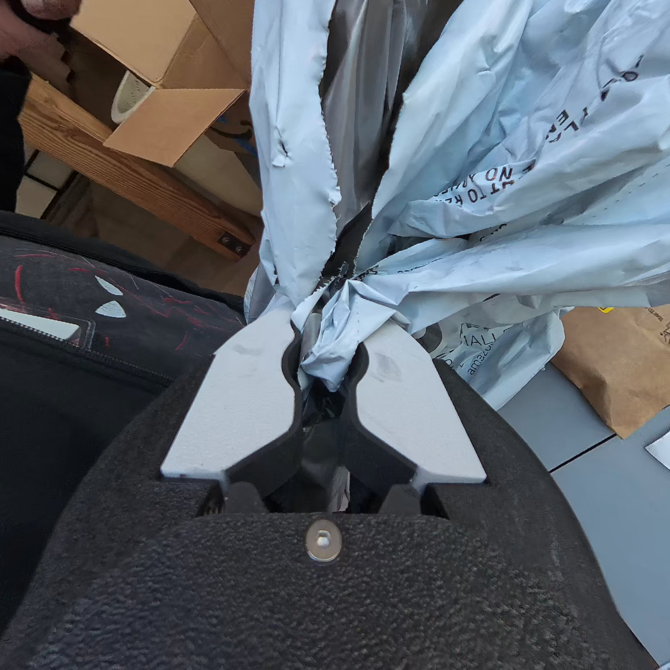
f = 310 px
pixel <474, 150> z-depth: 10 centimetres
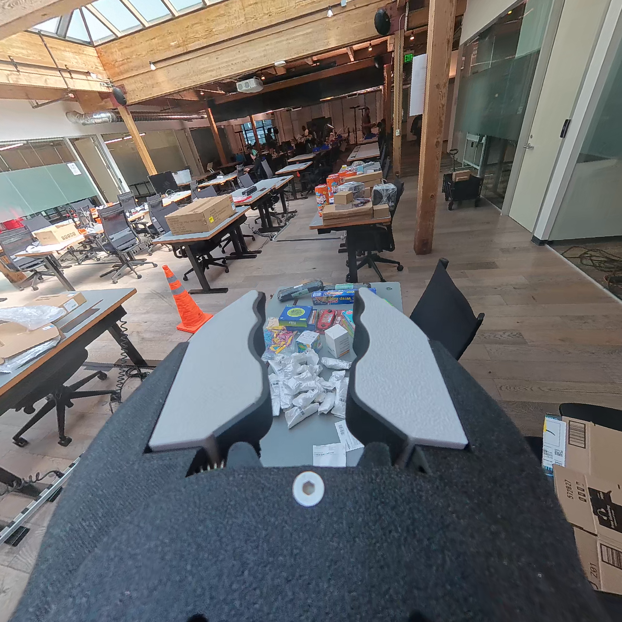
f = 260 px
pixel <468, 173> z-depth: 417 centimetres
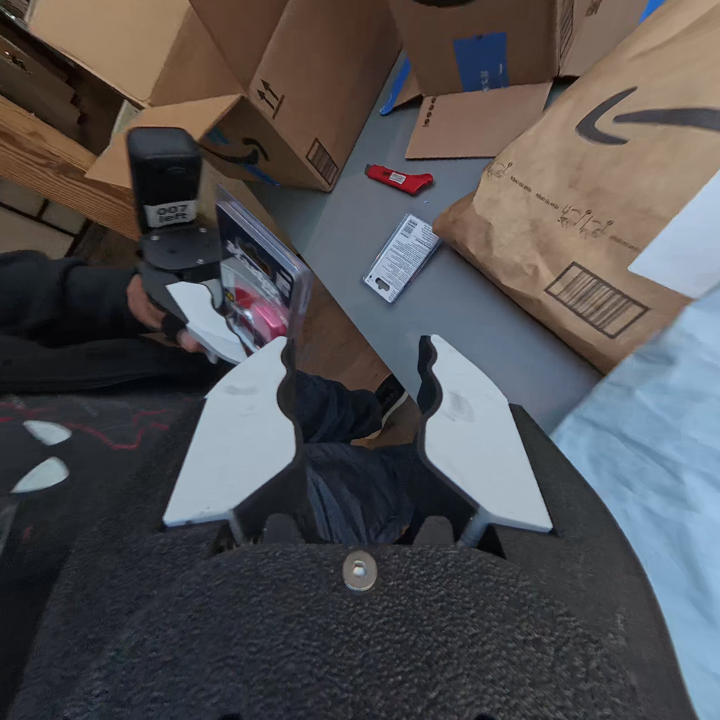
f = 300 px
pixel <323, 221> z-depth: 61 centimetres
